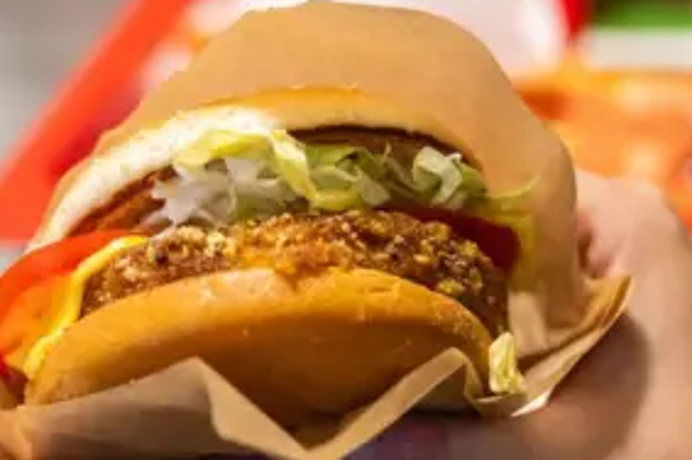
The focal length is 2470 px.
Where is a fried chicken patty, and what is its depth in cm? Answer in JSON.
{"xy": [314, 255], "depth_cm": 58.7}
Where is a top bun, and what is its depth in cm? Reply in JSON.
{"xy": [348, 94], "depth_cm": 61.5}
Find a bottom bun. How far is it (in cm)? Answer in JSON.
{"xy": [267, 338], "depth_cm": 58.0}
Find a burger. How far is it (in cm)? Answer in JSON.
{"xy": [299, 221], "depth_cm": 60.5}
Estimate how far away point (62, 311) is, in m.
0.613
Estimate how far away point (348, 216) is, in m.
0.608
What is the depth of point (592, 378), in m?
0.678
